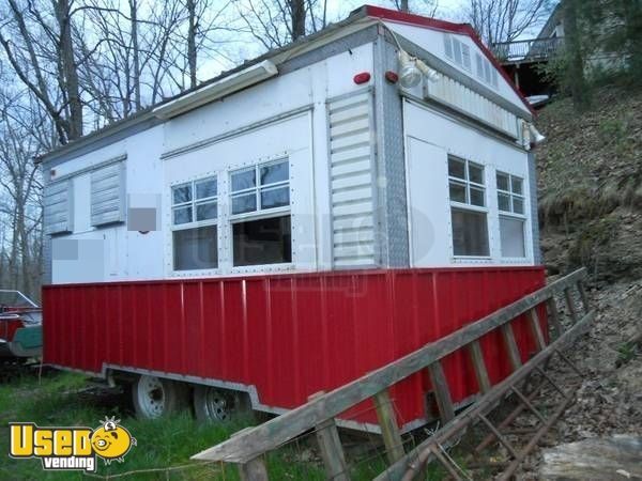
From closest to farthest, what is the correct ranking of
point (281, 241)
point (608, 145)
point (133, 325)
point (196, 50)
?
point (281, 241) < point (133, 325) < point (608, 145) < point (196, 50)

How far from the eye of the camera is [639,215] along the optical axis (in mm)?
8938

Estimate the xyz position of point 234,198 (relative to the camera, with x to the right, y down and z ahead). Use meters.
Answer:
(-0.83, -0.41, 5.58)

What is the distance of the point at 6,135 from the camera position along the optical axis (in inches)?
1027

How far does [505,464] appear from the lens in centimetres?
422

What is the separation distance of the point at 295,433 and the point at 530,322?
3.84m

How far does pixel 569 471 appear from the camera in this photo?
390 centimetres

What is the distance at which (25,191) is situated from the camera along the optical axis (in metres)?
27.9

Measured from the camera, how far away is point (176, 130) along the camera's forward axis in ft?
20.9

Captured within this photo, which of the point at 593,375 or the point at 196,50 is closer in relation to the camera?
the point at 593,375

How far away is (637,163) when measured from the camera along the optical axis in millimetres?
10289

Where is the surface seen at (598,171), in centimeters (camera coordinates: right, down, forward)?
(529, -132, 1105)

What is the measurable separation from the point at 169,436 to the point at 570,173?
382 inches

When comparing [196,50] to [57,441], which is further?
[196,50]

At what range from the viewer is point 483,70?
6.21m

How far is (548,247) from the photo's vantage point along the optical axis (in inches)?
395

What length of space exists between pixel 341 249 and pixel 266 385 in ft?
4.38

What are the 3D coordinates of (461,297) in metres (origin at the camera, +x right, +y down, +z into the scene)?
(1.22, 0.50, 5.02)

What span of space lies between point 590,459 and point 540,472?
0.37m

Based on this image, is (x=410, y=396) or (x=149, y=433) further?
(x=149, y=433)

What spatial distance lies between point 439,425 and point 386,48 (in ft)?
9.73

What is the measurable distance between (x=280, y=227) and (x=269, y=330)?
0.92m

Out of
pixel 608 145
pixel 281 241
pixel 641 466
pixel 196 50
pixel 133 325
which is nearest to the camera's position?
pixel 641 466
